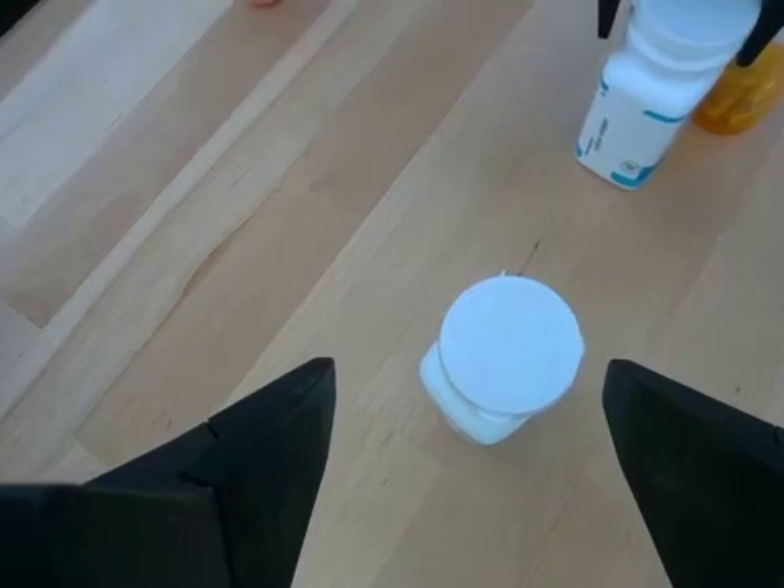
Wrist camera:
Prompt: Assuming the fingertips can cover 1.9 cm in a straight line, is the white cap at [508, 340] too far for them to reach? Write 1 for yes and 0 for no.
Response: 1

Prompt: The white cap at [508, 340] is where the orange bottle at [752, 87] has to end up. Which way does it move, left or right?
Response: left

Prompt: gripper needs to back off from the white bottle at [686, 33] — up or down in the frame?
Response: down

